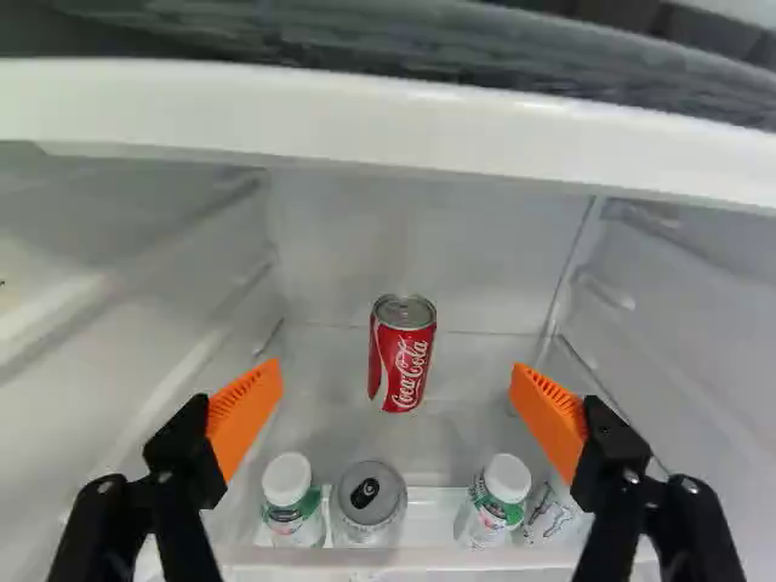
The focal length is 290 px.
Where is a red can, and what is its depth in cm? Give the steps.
Pixel: (403, 352)
Edge pixels: (398, 413), (404, 297)
Span in the image = sqrt((404 - 398)^2 + (413 - 297)^2) = 116 px
Real span ≈ 11.1 cm
Depth = focal length * real span / span in the image = 290 * 11.1 / 116 = 27.8 cm
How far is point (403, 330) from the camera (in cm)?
25.2
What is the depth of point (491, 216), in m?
0.33
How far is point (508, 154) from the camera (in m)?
0.06
